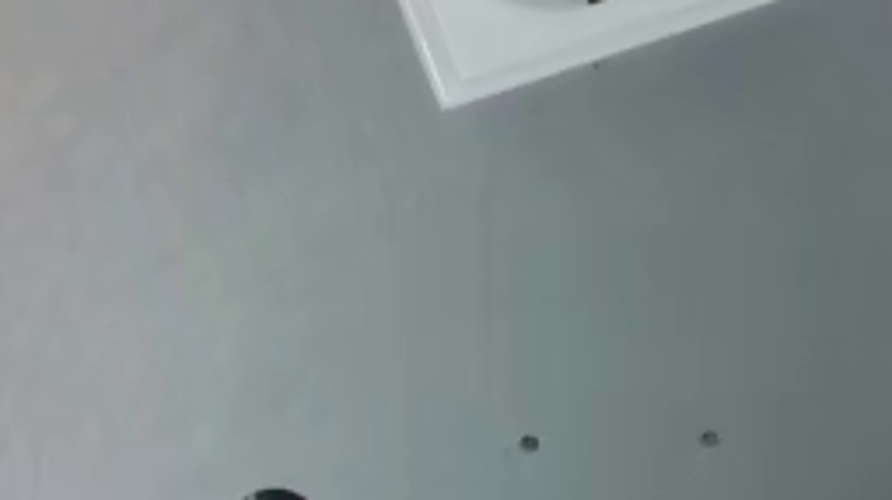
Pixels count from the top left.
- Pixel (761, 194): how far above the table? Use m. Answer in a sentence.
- Measured up from the table, pixel (761, 194) is at 0.000 metres.
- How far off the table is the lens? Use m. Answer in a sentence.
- The camera is 0.369 metres above the table.
